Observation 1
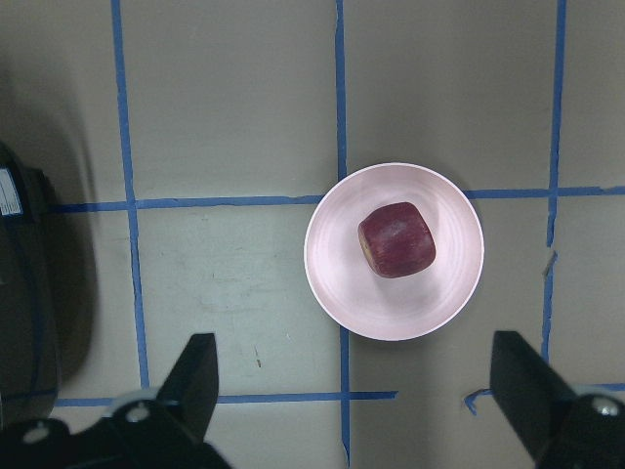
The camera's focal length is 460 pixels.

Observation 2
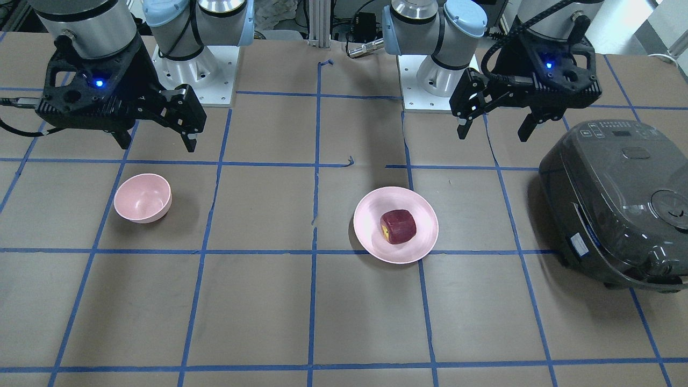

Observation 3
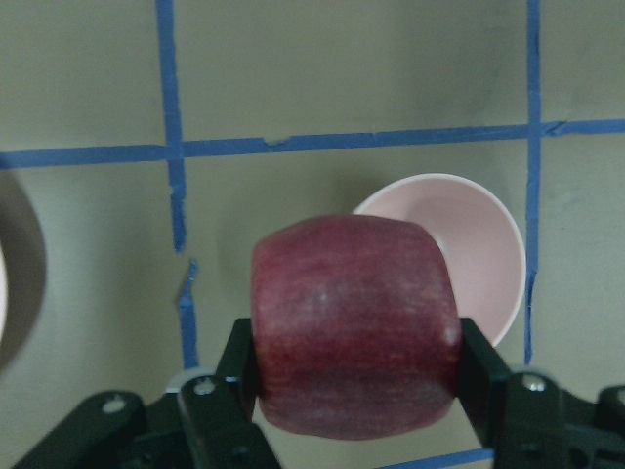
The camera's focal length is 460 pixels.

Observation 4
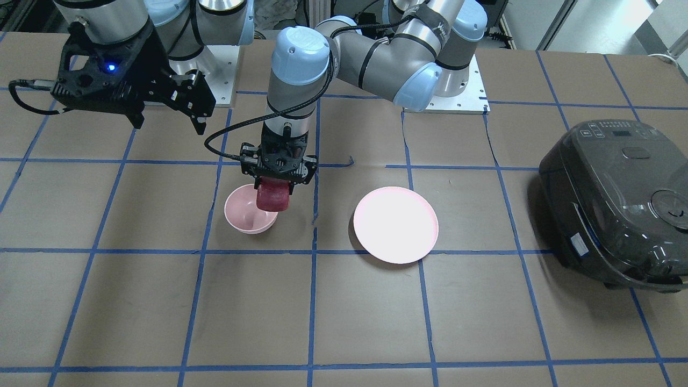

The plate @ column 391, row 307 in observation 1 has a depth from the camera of 52.6 cm.
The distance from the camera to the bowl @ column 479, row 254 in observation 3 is 29.9 cm.
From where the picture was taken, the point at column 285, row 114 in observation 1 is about 50.1 cm away.
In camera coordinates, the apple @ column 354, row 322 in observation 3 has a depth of 12.7 cm.
